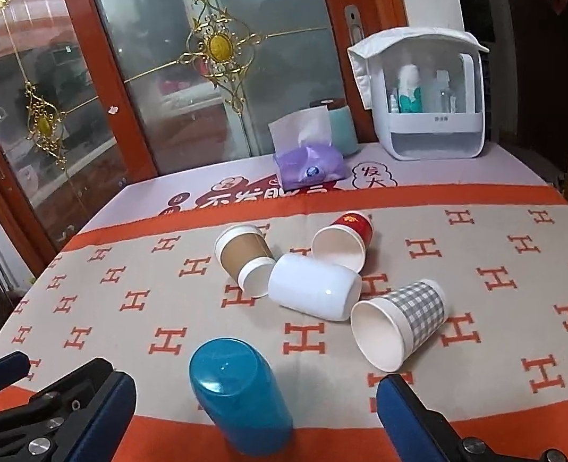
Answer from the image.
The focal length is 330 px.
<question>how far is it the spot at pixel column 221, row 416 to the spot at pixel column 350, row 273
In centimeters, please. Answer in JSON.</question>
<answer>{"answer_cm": 21.0}</answer>
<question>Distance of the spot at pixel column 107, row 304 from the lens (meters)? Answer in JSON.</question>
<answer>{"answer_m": 0.476}</answer>
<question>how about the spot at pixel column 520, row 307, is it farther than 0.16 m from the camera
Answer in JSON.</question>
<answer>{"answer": true}</answer>
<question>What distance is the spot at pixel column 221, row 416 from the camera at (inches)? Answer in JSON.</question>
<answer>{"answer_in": 8.0}</answer>
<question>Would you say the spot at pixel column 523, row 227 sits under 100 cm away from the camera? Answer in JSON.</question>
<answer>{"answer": true}</answer>
